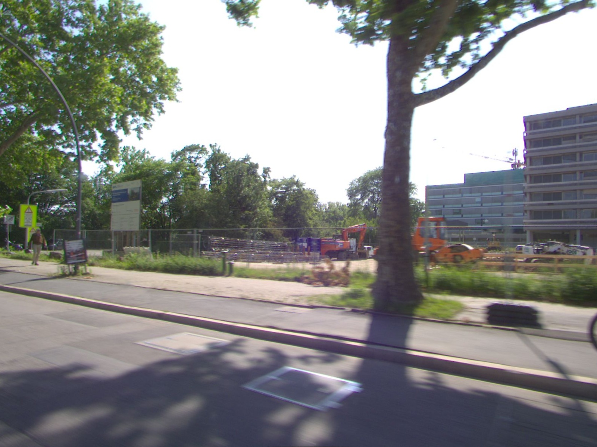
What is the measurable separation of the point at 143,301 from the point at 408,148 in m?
7.30

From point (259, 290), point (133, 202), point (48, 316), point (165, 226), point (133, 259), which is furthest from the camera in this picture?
point (165, 226)

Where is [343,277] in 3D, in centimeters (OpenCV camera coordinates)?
(144, 166, 1158)

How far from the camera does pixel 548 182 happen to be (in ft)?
244

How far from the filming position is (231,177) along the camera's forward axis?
122 feet

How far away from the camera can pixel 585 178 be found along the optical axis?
70.9m

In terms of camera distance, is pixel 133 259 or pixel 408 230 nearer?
pixel 408 230

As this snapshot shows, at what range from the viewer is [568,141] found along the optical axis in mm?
72827

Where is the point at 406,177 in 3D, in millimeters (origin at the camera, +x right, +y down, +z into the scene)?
(2334, -958, 7896)

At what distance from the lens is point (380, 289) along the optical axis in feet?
25.9

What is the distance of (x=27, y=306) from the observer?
9253 mm

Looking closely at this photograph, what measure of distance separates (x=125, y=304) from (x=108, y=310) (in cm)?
37

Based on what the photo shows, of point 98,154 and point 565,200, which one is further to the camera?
point 565,200

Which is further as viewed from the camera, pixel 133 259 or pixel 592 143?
pixel 592 143

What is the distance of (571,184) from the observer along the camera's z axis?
71045 millimetres

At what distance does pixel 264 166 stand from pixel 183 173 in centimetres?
1031

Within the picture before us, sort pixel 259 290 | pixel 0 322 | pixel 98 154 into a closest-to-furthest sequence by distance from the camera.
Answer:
pixel 0 322
pixel 259 290
pixel 98 154

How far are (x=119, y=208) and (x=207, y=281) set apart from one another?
25.2 metres

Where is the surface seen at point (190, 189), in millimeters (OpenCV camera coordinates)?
(-10216, -3126, 35241)

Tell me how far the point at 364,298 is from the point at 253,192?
30.3m

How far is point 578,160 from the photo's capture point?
71.1 metres

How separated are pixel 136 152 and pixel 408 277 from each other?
2850 inches

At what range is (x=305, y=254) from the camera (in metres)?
42.0
